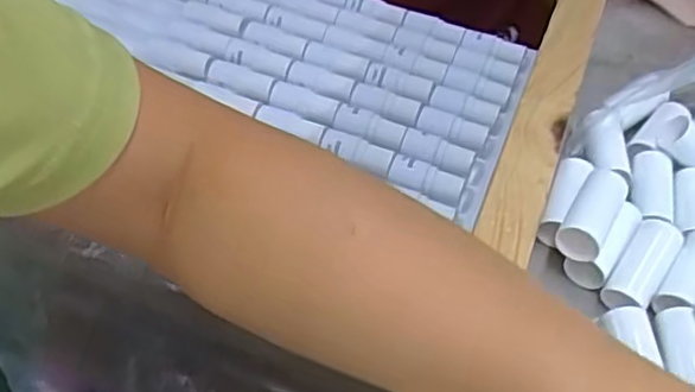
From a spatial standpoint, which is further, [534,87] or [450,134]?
[450,134]

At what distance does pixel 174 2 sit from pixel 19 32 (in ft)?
1.519

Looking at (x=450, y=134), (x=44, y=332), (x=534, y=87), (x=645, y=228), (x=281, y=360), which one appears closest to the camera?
(x=645, y=228)

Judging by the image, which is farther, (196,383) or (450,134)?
(196,383)

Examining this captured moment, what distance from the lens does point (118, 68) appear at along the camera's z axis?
25.2 centimetres

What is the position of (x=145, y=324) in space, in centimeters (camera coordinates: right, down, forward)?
(-17.9, 11.4, 64.4)

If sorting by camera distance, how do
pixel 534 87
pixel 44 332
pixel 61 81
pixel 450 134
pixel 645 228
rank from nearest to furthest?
pixel 61 81 → pixel 645 228 → pixel 534 87 → pixel 450 134 → pixel 44 332

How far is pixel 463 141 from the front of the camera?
568 millimetres

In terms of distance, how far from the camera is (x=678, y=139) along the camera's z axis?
0.380 metres

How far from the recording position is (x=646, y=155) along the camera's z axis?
390 millimetres

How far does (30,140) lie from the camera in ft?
0.736

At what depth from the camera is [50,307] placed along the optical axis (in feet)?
2.220

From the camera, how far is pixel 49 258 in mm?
627

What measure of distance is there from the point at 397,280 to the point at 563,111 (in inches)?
7.74

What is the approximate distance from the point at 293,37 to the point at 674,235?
380 mm

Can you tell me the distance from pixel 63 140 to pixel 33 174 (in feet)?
0.047

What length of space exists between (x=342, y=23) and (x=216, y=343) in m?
0.303

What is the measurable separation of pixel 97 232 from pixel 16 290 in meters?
0.458

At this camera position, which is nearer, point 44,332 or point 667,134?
point 667,134

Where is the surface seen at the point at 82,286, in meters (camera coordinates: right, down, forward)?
(-0.234, 0.080, 0.642)

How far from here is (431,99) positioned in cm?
60.0

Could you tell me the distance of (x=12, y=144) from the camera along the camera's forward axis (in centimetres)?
22.2

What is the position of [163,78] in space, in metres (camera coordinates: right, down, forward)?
(-0.072, -0.045, 0.284)
